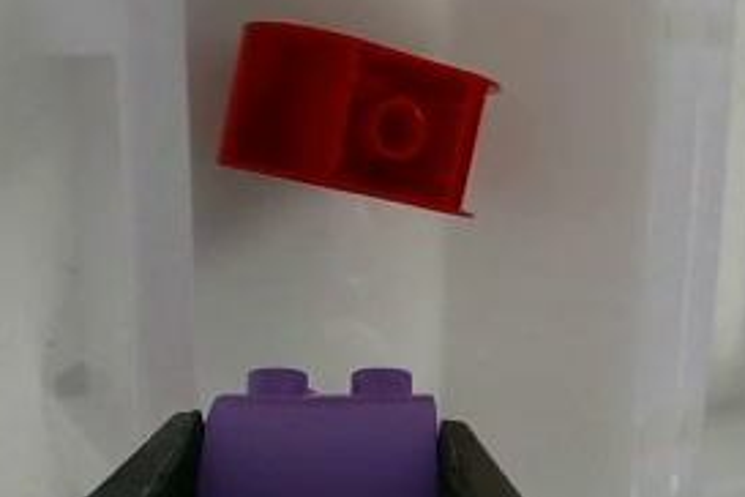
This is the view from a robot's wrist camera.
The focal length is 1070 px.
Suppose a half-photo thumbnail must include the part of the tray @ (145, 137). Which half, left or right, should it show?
Left
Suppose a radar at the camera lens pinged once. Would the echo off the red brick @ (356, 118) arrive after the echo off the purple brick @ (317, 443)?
Yes
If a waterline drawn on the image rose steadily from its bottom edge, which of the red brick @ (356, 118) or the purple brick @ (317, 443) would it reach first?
The purple brick
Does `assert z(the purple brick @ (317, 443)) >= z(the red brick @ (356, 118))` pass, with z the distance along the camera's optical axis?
No
